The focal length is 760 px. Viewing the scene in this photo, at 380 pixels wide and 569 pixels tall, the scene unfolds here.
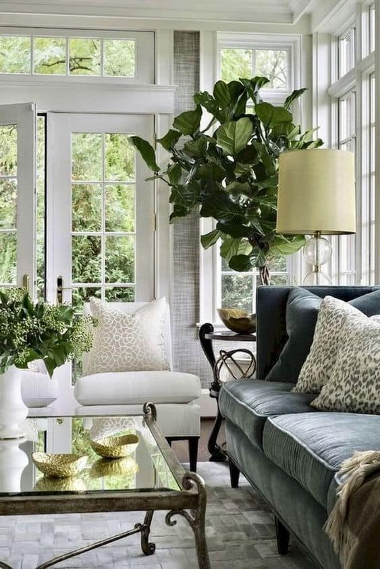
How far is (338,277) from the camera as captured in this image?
5480 mm

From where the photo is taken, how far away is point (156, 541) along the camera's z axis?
2777 mm

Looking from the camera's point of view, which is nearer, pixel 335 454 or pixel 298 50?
pixel 335 454

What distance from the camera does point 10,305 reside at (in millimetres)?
2525

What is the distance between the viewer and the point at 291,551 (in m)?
2.67

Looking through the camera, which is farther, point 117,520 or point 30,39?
point 30,39

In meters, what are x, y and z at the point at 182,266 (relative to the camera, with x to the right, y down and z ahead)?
(-0.06, -0.13, 5.61)

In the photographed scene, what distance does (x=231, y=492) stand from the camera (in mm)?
3473

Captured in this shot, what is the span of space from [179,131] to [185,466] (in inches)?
89.8

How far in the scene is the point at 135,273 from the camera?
18.3ft

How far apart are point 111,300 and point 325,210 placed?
2397 millimetres

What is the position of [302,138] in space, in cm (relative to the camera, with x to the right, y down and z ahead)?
(76, -99, 515)

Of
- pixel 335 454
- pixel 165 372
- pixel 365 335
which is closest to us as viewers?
pixel 335 454

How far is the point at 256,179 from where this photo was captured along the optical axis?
4926mm

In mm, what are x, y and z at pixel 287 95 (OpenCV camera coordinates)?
(751, -1451, 5797)

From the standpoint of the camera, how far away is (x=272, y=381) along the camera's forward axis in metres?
3.37

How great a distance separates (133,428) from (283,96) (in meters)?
3.76

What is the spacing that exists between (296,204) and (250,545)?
162cm

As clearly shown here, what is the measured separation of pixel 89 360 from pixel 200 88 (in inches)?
94.5

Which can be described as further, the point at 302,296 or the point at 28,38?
the point at 28,38

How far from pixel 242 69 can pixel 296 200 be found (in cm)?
249

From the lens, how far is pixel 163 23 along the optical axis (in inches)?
219

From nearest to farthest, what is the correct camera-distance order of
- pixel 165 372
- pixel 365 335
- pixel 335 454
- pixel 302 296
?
pixel 335 454
pixel 365 335
pixel 302 296
pixel 165 372
